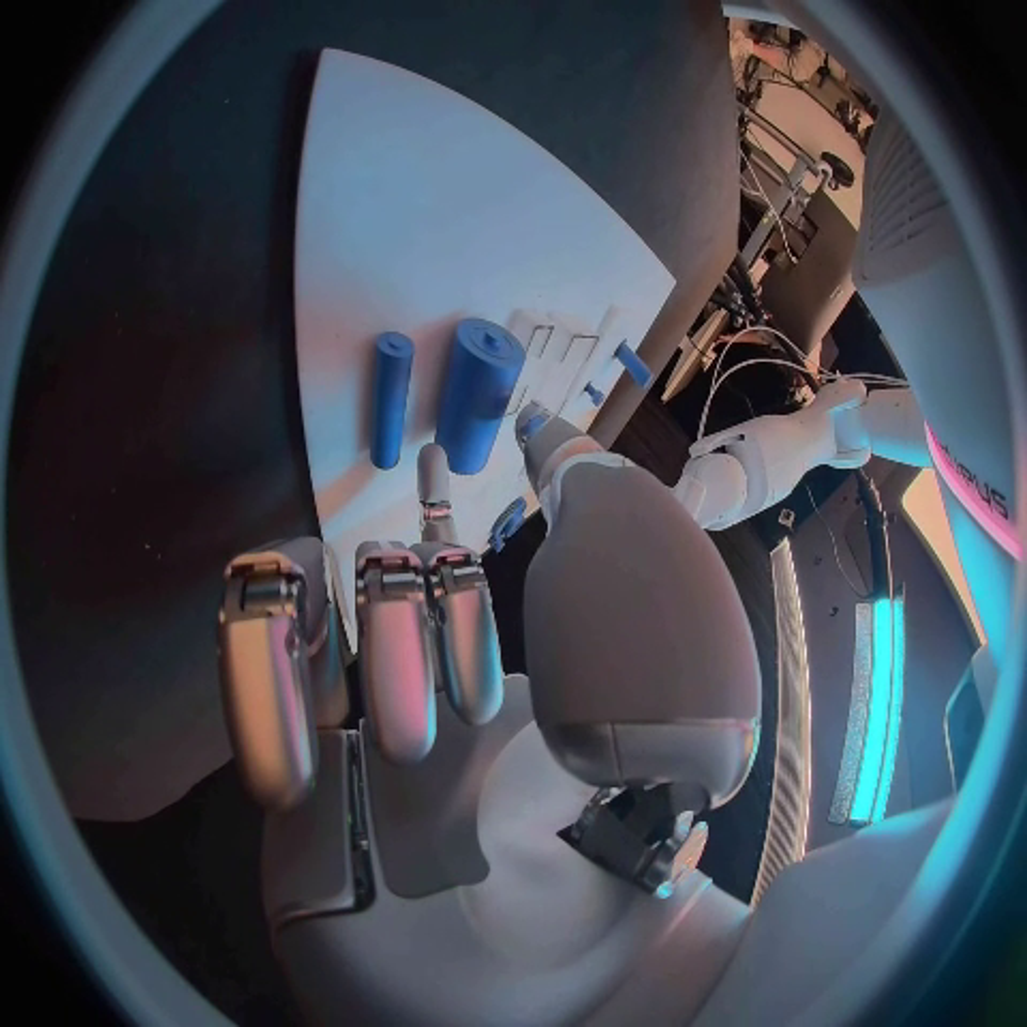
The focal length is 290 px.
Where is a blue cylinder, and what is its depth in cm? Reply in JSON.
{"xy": [394, 354], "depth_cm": 8.9}
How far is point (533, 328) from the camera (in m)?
0.14
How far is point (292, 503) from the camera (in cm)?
11.1
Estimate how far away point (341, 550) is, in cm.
15.6
